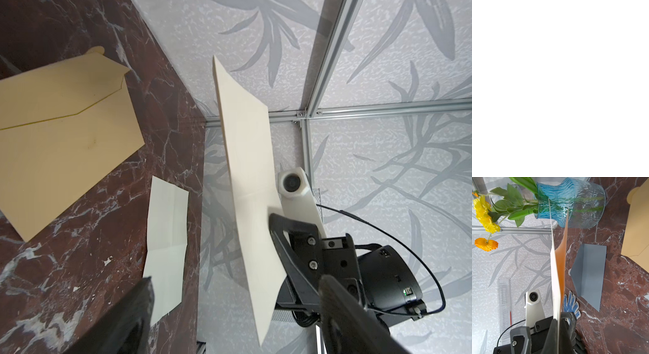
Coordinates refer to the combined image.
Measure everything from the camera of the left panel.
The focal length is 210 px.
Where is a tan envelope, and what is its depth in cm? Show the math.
Pixel: (34, 144)
Endpoints: (15, 75), (97, 182)
Size in the image = √((97 - 15)² + (182 - 75)²) = 135 px
Physical size ≈ 13.9 cm
Distance = focal length × physical size / size in the image = 210 × 13.9 / 135 = 21.6 cm
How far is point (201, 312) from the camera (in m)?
0.713
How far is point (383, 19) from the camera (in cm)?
44.4
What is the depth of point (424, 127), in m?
0.732
